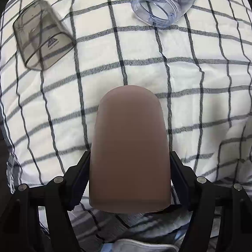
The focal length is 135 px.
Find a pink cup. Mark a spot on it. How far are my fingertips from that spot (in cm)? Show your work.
Where the fingertips would meet: pixel (129, 154), depth ≈ 13.1 cm
Pink cup: pixel (129, 150), depth ≈ 8.9 cm
Ahead = object depth − fingertip depth = 8.9 − 13.1 = -4.2 cm
Right of the fingertips ≈ 0.0 cm
Down from the fingertips ≈ -1.4 cm
Straight-line distance = √(ahead² + right² + down²) = √((-4.2)² + 0.0² + (-1.4)²) = 4.4 cm
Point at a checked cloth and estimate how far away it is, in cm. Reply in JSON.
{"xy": [208, 107], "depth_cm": 17.9}
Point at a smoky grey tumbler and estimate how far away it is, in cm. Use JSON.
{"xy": [42, 35], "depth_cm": 14.7}
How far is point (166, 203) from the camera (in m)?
0.076
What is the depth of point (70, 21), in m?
0.147
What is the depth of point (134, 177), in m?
0.078
